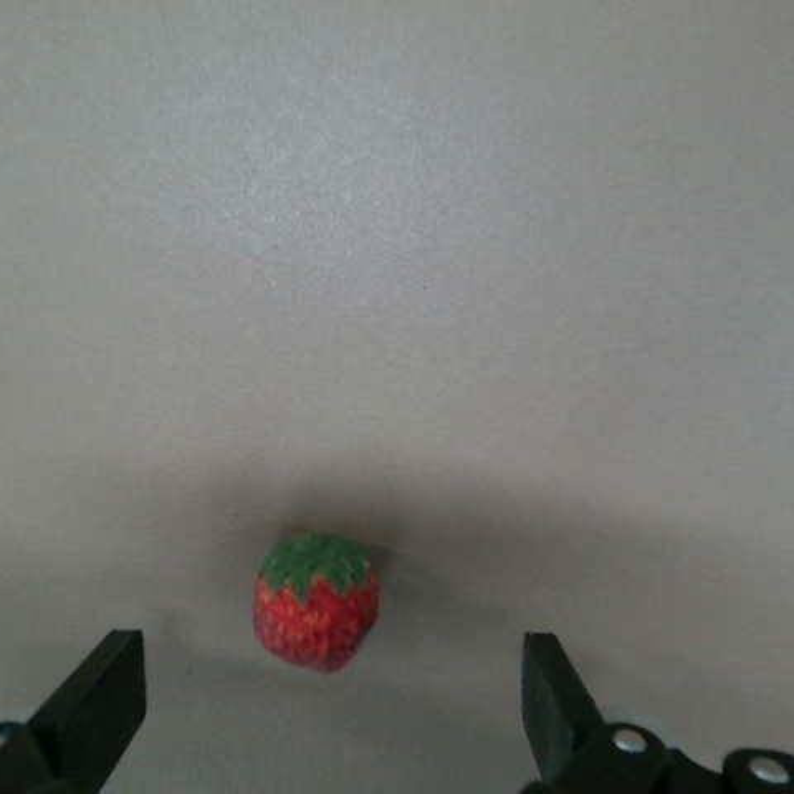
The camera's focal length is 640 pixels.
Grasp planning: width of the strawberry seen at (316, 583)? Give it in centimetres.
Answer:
3.0
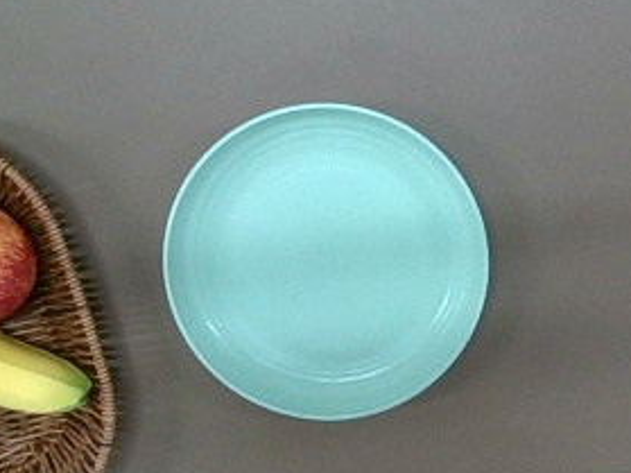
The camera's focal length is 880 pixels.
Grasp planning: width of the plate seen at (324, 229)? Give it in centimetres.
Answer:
19.6
